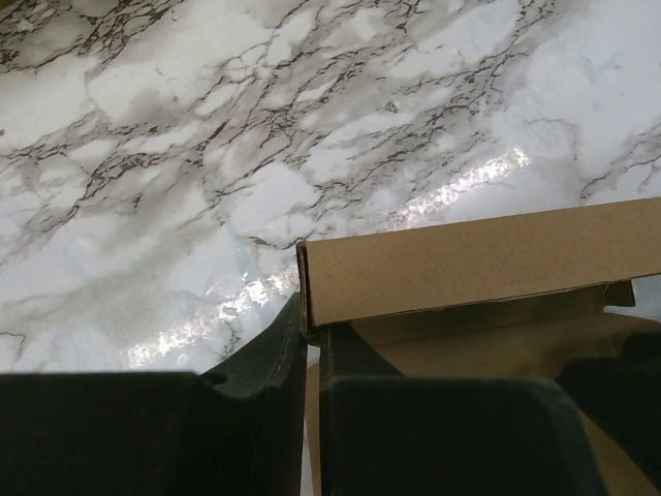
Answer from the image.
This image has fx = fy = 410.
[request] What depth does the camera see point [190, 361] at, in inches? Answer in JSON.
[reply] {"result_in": 7.4}
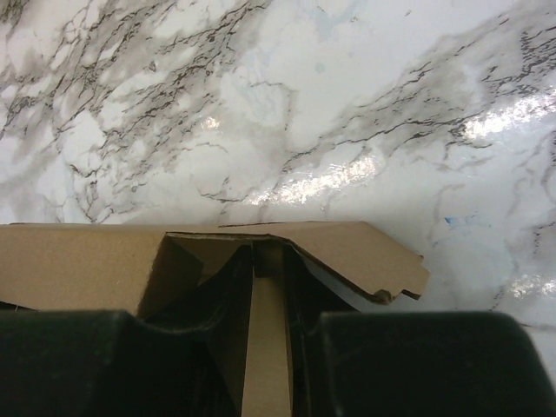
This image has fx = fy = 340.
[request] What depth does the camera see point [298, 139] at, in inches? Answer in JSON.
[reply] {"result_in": 6.0}
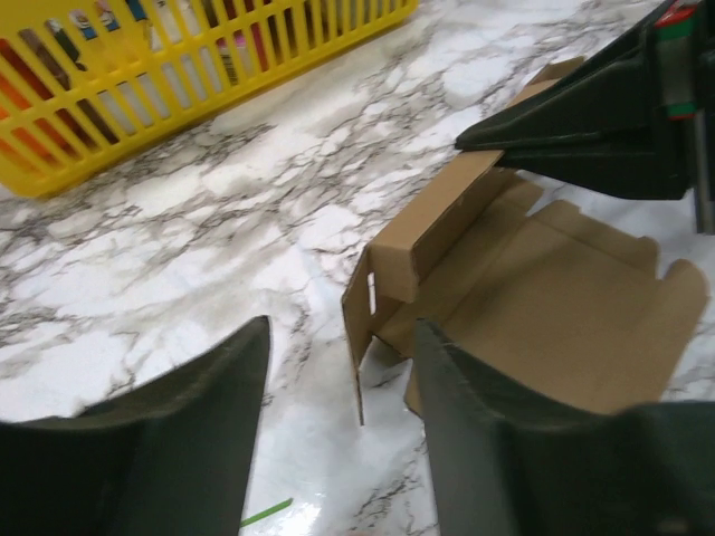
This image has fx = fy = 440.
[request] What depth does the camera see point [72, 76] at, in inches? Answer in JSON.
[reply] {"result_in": 10.9}
